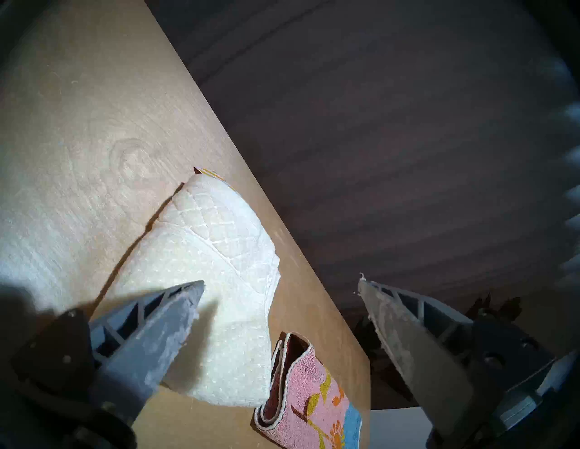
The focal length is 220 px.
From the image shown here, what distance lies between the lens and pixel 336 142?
0.83 meters

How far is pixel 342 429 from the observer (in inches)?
14.61

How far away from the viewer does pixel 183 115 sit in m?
0.28

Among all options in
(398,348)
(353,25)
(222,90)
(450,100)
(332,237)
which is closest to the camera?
(398,348)

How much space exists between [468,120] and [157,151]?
0.96 metres

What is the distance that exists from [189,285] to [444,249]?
1229 mm

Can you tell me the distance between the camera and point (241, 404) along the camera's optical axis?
15.9 centimetres

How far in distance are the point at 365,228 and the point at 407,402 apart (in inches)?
38.08

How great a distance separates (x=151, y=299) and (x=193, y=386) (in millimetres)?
102

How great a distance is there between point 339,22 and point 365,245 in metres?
0.92

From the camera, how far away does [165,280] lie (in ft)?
0.49

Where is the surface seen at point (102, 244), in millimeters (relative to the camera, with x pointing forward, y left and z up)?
(153, 143, -16)

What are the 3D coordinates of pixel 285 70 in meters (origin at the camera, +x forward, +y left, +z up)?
(0.724, 0.003, 0.533)

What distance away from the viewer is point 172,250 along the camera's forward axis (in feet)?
0.54

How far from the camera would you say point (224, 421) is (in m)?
0.20

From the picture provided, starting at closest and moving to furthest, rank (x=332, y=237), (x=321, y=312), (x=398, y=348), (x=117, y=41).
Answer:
(x=398, y=348), (x=117, y=41), (x=321, y=312), (x=332, y=237)

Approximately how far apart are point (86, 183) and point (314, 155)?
2.676 ft

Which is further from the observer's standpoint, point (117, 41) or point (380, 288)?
point (117, 41)

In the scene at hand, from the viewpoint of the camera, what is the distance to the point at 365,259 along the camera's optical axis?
3.737ft

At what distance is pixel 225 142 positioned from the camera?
34.4cm

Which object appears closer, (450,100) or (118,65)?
(118,65)

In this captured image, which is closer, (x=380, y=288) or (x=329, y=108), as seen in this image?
(x=380, y=288)

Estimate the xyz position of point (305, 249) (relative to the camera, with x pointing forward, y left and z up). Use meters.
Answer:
(1.190, -0.107, -0.144)
